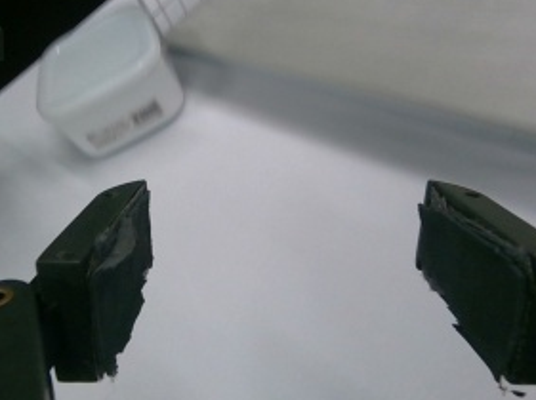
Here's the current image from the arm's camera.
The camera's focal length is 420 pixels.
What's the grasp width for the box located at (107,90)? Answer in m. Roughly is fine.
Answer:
It's about 0.11 metres across.
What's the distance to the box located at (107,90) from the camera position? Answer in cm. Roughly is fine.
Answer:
Its depth is about 32 centimetres.
